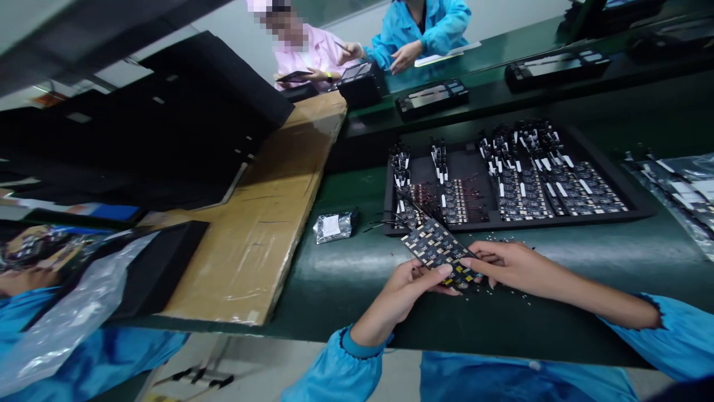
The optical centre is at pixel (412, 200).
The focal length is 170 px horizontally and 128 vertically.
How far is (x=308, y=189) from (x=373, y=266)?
361 millimetres

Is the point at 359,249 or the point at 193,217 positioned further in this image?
the point at 193,217

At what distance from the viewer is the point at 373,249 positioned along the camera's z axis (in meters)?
0.378

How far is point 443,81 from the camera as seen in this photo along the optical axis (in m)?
0.664

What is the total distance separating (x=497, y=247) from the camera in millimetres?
239

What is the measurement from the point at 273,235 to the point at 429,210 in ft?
1.406

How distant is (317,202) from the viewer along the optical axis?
1.669 feet

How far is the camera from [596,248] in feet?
0.912

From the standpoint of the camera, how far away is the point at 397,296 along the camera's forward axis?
0.237 m

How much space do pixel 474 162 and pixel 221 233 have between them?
2.537 ft

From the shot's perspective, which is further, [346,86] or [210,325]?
[346,86]

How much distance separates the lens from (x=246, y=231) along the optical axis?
49.5 centimetres

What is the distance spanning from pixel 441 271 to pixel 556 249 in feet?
0.667

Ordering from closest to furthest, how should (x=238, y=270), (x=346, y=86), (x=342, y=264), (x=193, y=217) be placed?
(x=342, y=264), (x=238, y=270), (x=193, y=217), (x=346, y=86)

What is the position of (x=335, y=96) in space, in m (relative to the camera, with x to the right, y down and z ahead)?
(-0.426, -0.765, 0.966)

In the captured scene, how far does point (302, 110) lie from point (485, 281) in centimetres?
119.6

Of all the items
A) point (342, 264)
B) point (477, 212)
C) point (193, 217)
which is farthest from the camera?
point (193, 217)

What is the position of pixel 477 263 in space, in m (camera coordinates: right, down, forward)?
(0.094, 0.122, 0.252)

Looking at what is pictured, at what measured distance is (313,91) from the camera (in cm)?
94.3

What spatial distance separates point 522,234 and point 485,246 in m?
0.109

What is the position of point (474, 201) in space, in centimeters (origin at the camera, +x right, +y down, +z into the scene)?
(12.6, 0.5, 35.6)

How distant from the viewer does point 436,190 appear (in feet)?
1.298

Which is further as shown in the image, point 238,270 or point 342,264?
point 238,270
